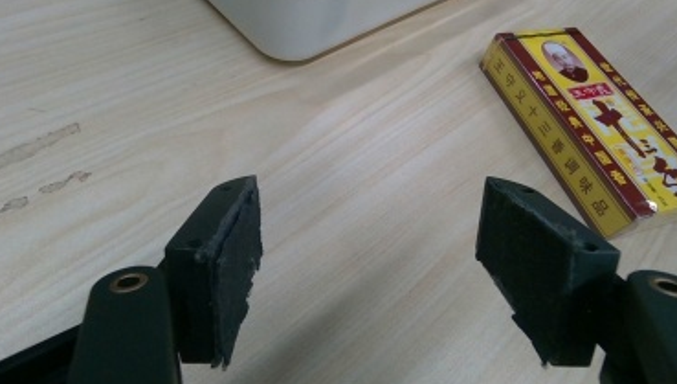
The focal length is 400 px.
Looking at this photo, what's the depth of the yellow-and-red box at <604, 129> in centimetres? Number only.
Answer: 19
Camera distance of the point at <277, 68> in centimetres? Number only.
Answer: 21
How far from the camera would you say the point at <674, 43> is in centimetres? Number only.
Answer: 29
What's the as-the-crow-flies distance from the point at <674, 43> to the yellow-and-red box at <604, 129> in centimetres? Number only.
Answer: 17
